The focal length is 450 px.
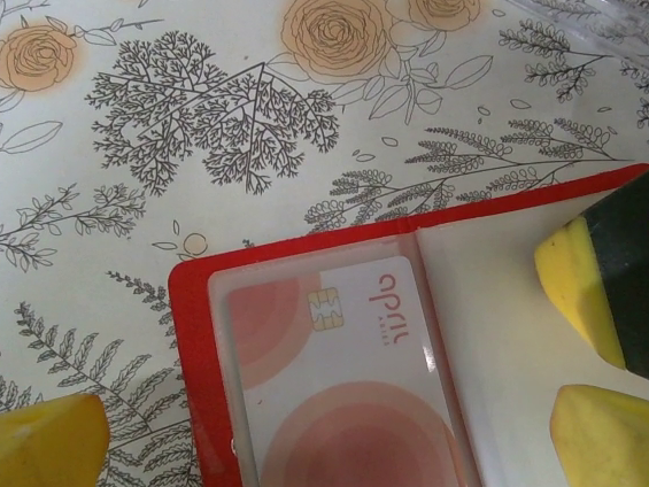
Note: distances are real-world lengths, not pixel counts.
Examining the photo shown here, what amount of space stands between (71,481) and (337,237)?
88mm

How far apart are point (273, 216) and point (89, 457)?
82mm

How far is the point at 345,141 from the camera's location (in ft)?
0.493

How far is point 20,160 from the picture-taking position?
0.146 m

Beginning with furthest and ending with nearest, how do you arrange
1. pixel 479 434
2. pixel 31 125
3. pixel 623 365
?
pixel 31 125 → pixel 479 434 → pixel 623 365

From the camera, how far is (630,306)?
93 millimetres

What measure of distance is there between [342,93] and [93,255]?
9.8 cm

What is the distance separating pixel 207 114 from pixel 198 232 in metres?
0.041

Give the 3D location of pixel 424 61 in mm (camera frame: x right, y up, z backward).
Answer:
(35, 64, -158)

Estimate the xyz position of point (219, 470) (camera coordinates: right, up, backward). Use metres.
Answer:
(-0.029, -0.063, -0.122)

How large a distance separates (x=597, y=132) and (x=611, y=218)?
78 mm

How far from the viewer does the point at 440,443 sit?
122 millimetres

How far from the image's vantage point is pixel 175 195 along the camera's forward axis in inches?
5.70

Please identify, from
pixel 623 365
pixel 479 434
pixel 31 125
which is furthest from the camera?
pixel 31 125

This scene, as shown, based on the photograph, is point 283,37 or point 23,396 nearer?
point 23,396

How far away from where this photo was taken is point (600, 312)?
0.322 feet

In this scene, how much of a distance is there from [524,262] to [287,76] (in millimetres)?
99

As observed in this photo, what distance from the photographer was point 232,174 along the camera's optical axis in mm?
147

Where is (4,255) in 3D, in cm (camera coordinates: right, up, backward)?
(-10.1, -0.4, -13.9)

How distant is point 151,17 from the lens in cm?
16.0

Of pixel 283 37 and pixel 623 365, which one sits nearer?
pixel 623 365

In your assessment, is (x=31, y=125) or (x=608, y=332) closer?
(x=608, y=332)

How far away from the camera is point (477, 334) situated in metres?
0.131
